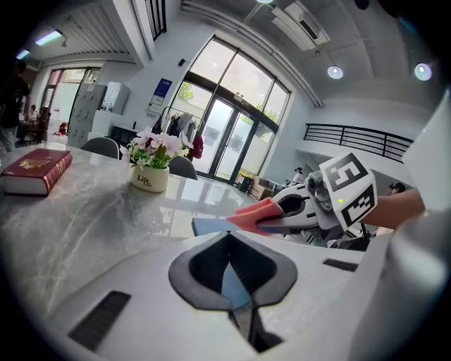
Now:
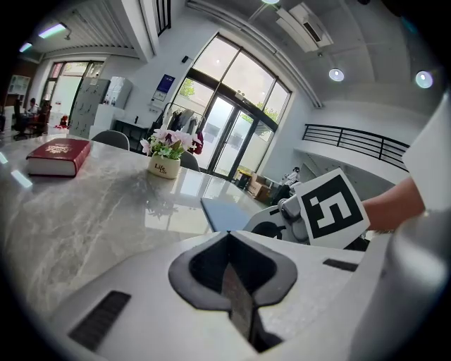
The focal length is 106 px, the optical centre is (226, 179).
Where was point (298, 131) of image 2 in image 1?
[299, 131]
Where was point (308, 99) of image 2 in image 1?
[308, 99]
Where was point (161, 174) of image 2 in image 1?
[146, 187]
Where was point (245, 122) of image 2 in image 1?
[245, 124]
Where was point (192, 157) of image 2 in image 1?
[189, 163]
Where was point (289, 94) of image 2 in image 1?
[288, 94]
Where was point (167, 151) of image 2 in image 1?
[147, 160]
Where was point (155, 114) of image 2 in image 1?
[153, 119]
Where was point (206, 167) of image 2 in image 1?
[206, 171]
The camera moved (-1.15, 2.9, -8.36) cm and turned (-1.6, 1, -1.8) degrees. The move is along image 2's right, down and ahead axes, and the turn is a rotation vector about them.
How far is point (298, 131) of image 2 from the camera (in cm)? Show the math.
In image 1: (299, 131)
Lens distortion: too large to triangulate
Depth by eye ≈ 371.7 cm
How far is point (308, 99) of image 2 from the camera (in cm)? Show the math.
In image 1: (308, 99)
Lens distortion: too large to triangulate
Depth by eye ≈ 337.5 cm
